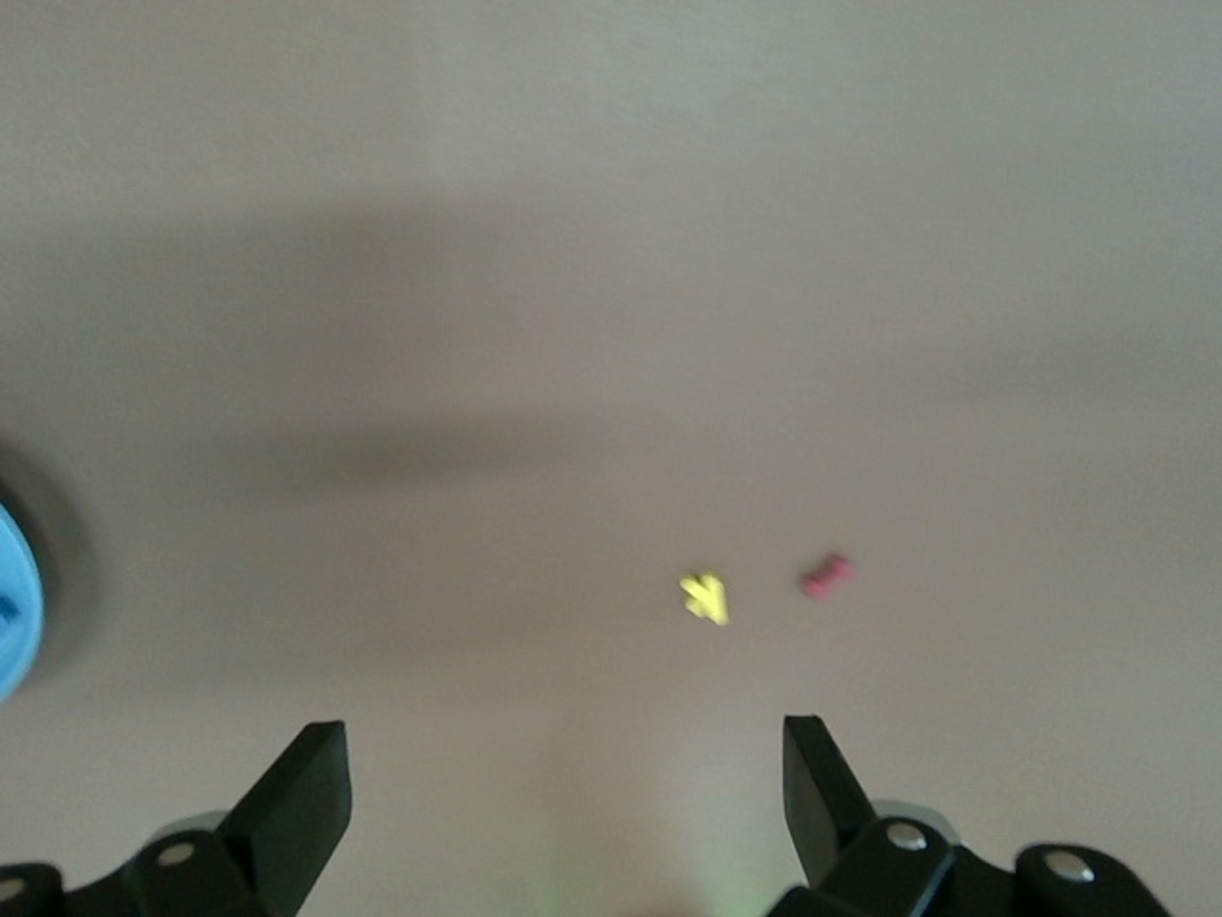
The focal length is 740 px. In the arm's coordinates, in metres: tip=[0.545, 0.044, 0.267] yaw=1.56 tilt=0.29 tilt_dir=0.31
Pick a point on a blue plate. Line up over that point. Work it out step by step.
Blue plate: pixel (20, 568)
Going straight down, the gripper lands at: (544, 386)
Offset right in the image ≈ -0.294 m
Offset up in the image ≈ -0.086 m
Image right, in the arm's axes = (cos(yaw), sin(yaw)) = (cos(1.56), sin(1.56)) = (0.011, 1.000)
Image up, in the arm's axes = (-sin(yaw), cos(yaw)) = (-1.000, 0.011)
Move = offset right × image right + offset up × image up = -0.294 × (0.011, 1.000) + (-0.086) × (-1.000, 0.011) = (0.083, -0.295) m
New position = tip + move = (0.545, 0.044) + (0.083, -0.295) = (0.628, -0.251) m
Length of the move = √(0.083² + (-0.295)²) = 0.306 m
Lined up before moving (within 0.02 m)? 0.306 ≥ 0.02, so no
